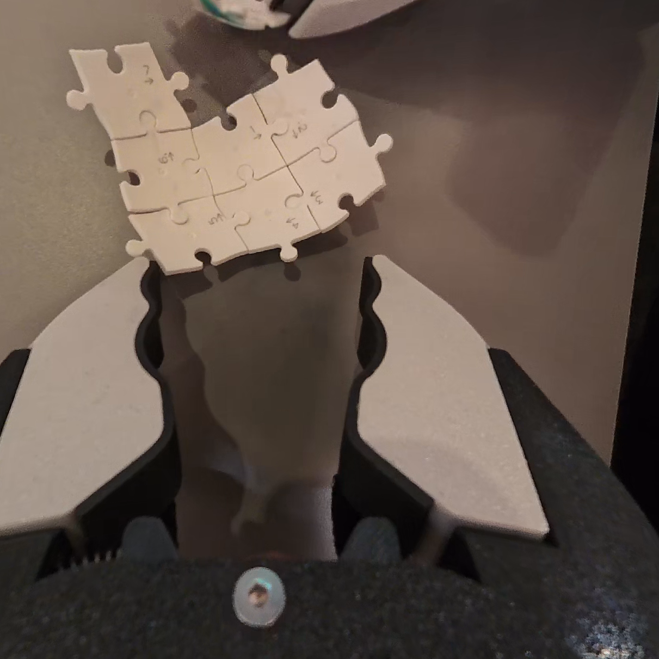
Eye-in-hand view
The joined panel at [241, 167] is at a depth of 14.2 centimeters.
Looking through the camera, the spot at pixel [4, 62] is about 12.5 centimeters away.
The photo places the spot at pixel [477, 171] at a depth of 17.6 centimeters.
